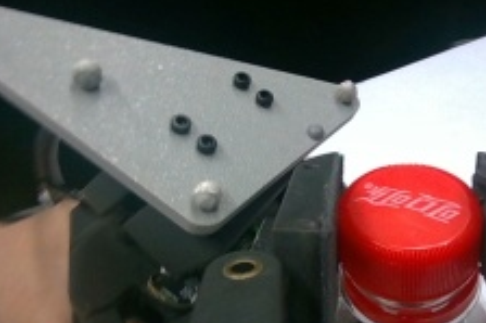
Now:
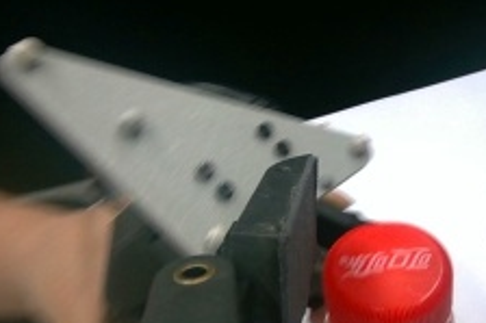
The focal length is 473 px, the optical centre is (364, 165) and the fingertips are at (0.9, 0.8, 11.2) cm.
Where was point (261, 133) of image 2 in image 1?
[238, 83]
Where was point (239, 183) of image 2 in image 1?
[222, 136]
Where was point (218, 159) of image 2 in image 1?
[193, 112]
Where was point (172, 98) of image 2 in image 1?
[131, 50]
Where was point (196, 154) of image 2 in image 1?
[167, 108]
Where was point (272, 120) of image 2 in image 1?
[248, 70]
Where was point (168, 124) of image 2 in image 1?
[129, 77]
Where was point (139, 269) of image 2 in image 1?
[109, 262]
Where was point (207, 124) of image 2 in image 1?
[175, 76]
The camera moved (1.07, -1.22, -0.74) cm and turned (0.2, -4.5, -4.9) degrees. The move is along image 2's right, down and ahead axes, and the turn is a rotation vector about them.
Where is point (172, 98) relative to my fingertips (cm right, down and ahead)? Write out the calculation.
In image 1: (131, 50)
Lens distortion: small
Without the rotation = (131, 50) rotated by (-0.2, 4.5, 4.9) degrees = (186, 38)
Parallax in y = 38 - 98 = -60 px
Pixels from centre = 38 - 165 = -127 px
Depth = (focal length * move down - pixels from centre * move ahead) / parallax = (473 * (-1.22) - (-127) * (-0.74)) / (-60) = (-577.06 - 93.98) / (-60) = -671.04 / (-60) = 11.2 cm
Right of the camera = (x - centre x) * depth / focal length = (172 - 364) * 11.2 / 473 = -4.5 cm
Down from the camera = (y - centre y) * depth / focal length = (98 - 165) * 11.2 / 473 = -1.6 cm
From the fingertips = (right, down, depth) - fingertips = (-4.5, -1.6, 11.2) - (0.9, 0.8, 11.2) = (-5.4, -2.4, 0.0) cm
If I closed now, would that point be between the fingertips? no
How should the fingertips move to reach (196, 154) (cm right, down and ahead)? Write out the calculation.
In image 1: (167, 108)
Lens distortion: small
Without the rotation = (167, 108) rotated by (-0.2, 4.5, 4.9) degrees = (215, 97)
Parallax in y = 97 - 154 = -57 px
Pixels from centre = 97 - 165 = -68 px
Depth = (focal length * move down - pixels from centre * move ahead) / parallax = (473 * (-1.22) - (-68) * (-0.74)) / (-57) = (-577.06 - 50.32) / (-57) = -627.38 / (-57) = 11.0 cm
Right of the camera = (x - centre x) * depth / focal length = (196 - 364) * 11.0 / 473 = -3.9 cm
Down from the camera = (y - centre y) * depth / focal length = (154 - 165) * 11.0 / 473 = -0.3 cm
From the fingertips = (right, down, depth) - fingertips = (-3.9, -0.3, 11.0) - (0.9, 0.8, 11.2) = (-4.8, -1.1, -0.2) cm
If I closed now, would that point be between the fingertips? maybe
